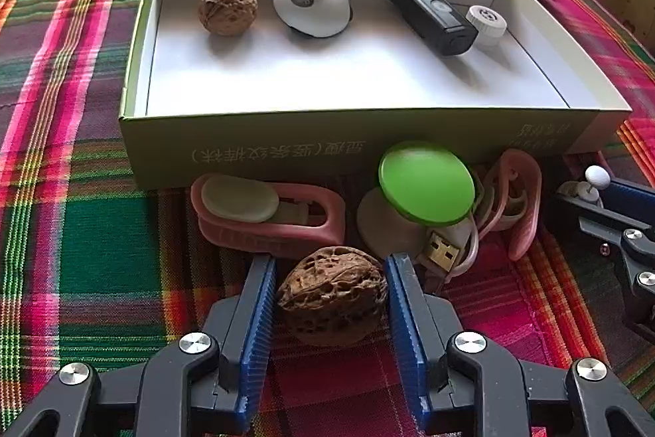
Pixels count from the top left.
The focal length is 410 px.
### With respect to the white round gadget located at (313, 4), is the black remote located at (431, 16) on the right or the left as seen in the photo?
right

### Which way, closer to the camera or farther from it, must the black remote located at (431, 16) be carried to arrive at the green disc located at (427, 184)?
closer

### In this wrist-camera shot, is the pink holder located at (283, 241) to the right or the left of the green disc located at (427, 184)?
left

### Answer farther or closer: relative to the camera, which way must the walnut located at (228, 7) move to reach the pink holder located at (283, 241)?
closer

